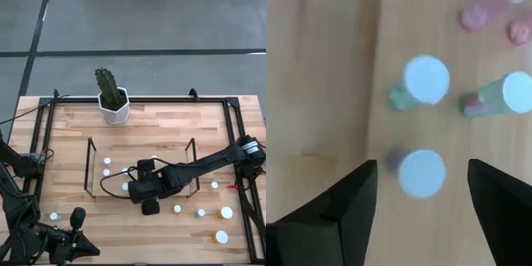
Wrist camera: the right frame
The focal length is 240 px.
Question: How far from the camera would you say the white cap @ <422, 172> is in mm? Digits only.
Answer: 131

Question: Please report the distance between the lens and the surface at <466, 93>. Report lengths in mm. Digits only.
Answer: 205

Question: Which is at a greater distance from the camera, the surface at <434, 155> or the surface at <356, 210>?
Answer: surface at <434, 155>

